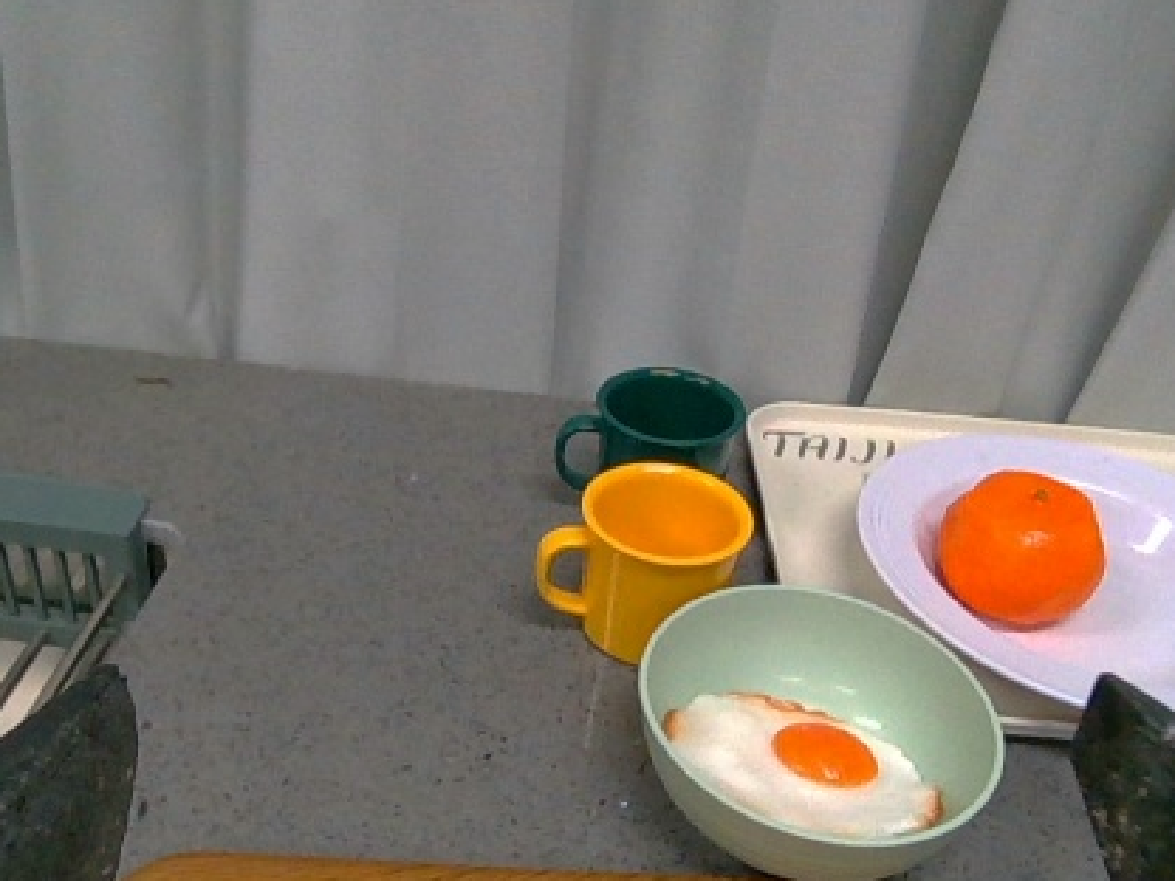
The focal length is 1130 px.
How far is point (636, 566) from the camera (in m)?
0.473
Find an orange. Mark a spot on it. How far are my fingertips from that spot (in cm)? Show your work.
Where the fingertips would meet: at (606, 707), depth: about 10.2 cm
Orange: at (1018, 549), depth: about 51.4 cm
Forward = object depth - fingertip depth = 51.4 - 10.2 = 41.2 cm
Right of the fingertips: about 23.1 cm
Down from the fingertips: about 0.3 cm
Distance = sqrt(forward^2 + right^2 + down^2) = sqrt(41.2^2 + 23.1^2 + 0.3^2) = 47.2 cm
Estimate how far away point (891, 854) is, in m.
0.373
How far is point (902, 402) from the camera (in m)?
0.686
